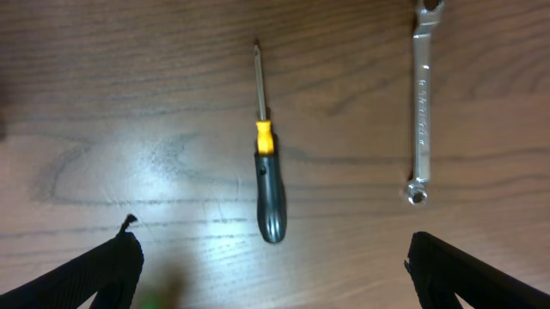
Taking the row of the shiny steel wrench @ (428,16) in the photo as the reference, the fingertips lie below it.
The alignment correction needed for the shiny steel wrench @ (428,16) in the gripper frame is 102mm right and 78mm up.
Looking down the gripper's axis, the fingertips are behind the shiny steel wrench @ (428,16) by 132mm.
